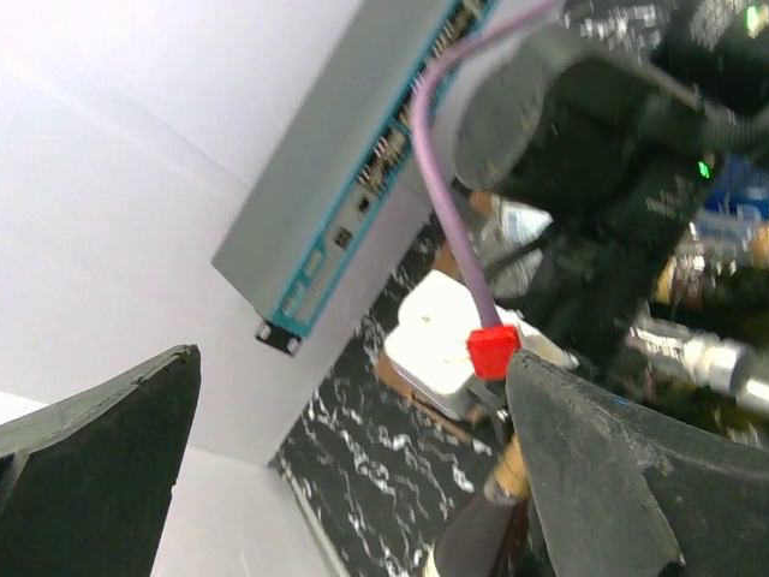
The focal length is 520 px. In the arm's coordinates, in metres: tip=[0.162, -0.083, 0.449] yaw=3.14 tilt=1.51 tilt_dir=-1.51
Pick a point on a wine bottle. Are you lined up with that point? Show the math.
Wine bottle: at (483, 535)
Spot straight below the gripper: (752, 543)
Gap right in the picture ~ -0.135 m
Gap up in the picture ~ 0.002 m
Picture right, in the arm's axes = (cos(yaw), sin(yaw)) = (cos(3.14), sin(3.14)) = (-1.000, 0.002)
Picture up, in the arm's axes = (-sin(yaw), cos(yaw)) = (-0.002, -1.000)
Move = gap right * picture right + gap up * picture up = -0.135 * (-1.000, 0.002) + 0.002 * (-0.002, -1.000) = (0.135, -0.002) m
Target = tip + move = (0.162, -0.083) + (0.135, -0.002) = (0.297, -0.085) m
Length of the move = sqrt(0.135**2 + (-0.002)**2) = 0.135 m
Lined up (within 0.02 m)? 0.135 >= 0.02, so no
